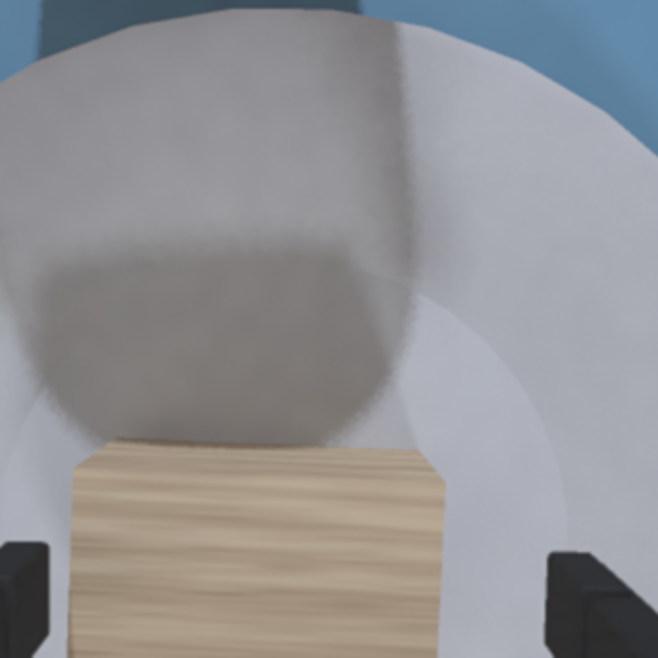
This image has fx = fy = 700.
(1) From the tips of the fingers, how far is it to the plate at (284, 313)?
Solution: 59 mm.
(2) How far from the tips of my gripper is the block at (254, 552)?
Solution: 12 mm.
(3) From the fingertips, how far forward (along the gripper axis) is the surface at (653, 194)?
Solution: 23 mm.
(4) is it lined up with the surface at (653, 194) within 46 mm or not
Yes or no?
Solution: No.
